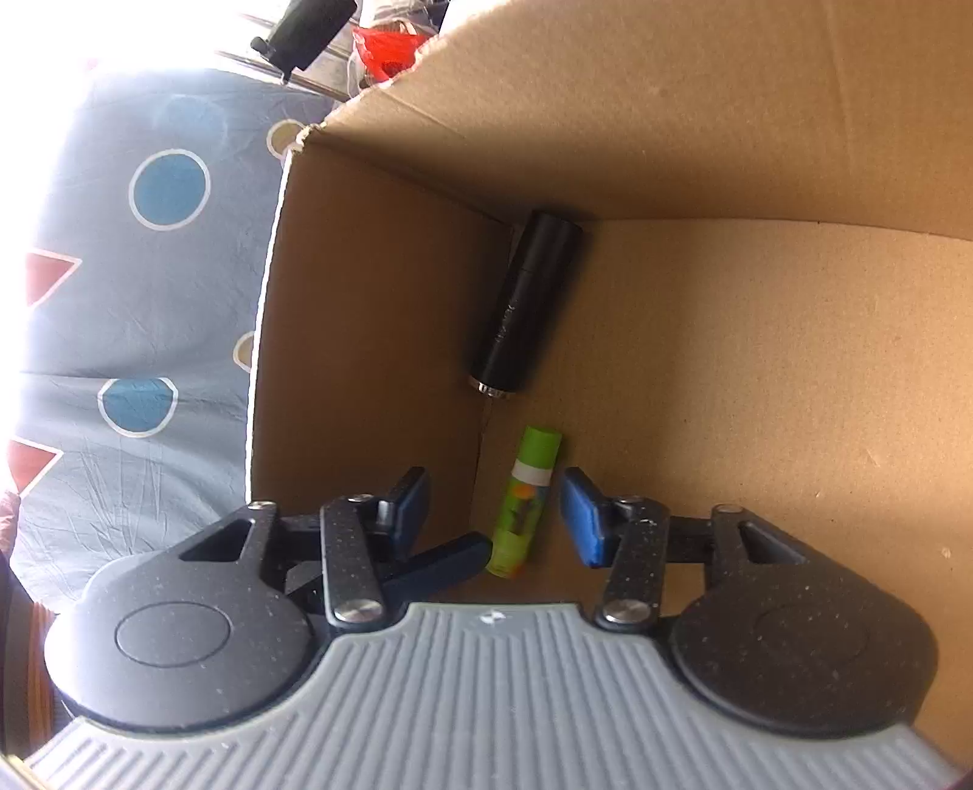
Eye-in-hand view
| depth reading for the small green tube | 186 millimetres |
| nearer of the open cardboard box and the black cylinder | the open cardboard box |
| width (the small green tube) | 17 millimetres |
